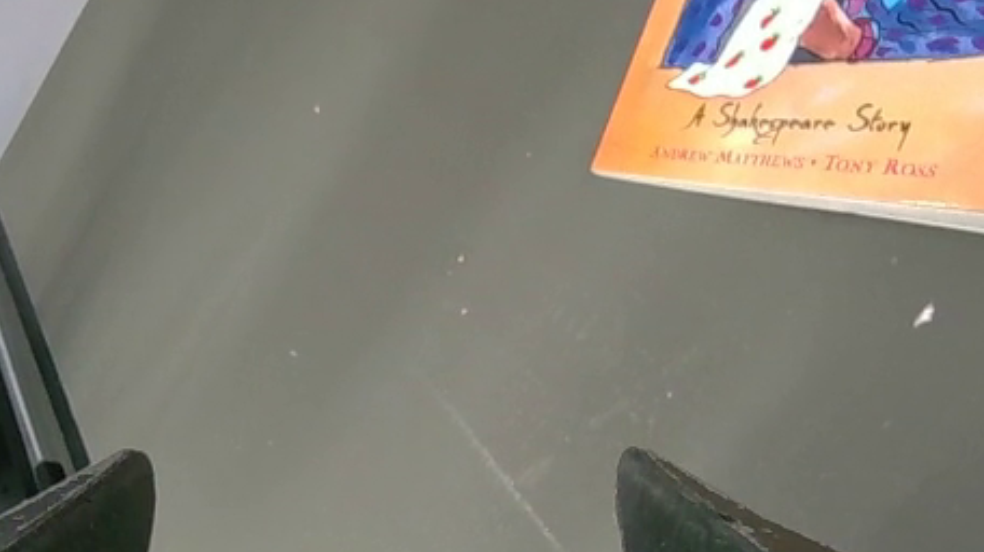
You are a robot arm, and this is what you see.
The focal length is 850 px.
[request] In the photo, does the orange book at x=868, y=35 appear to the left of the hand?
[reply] Nope.
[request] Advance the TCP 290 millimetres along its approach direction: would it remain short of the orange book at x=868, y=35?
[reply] Nope.
